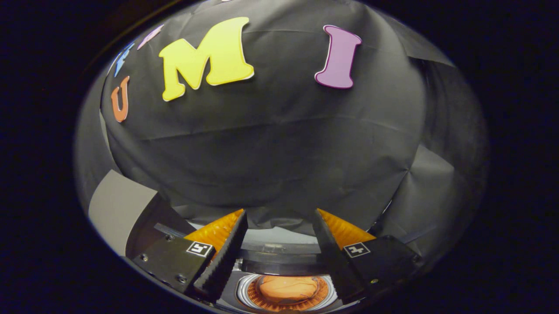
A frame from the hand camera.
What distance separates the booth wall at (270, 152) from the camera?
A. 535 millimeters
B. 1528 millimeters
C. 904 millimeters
A. 535 millimeters
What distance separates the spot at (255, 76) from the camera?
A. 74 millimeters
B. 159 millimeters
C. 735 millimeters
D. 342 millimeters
D. 342 millimeters
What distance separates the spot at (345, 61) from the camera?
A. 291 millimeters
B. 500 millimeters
A. 291 millimeters
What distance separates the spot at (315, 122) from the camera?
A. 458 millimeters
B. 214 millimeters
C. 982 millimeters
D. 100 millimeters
A. 458 millimeters
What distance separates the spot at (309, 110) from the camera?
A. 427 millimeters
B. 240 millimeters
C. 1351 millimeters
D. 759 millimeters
A. 427 millimeters
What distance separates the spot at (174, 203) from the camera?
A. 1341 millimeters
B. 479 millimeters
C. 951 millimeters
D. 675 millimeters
C. 951 millimeters
